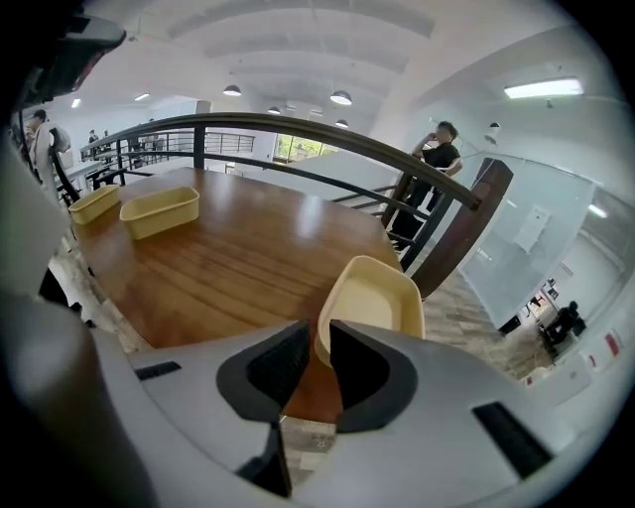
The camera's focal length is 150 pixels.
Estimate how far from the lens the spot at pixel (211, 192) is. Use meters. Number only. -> 0.40
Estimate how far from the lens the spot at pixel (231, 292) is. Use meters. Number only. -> 0.18
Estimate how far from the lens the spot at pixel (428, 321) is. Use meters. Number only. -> 1.21
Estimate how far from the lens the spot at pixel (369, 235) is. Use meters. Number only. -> 0.43
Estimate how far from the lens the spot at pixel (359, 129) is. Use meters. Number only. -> 4.68
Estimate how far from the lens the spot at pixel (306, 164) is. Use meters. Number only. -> 2.05
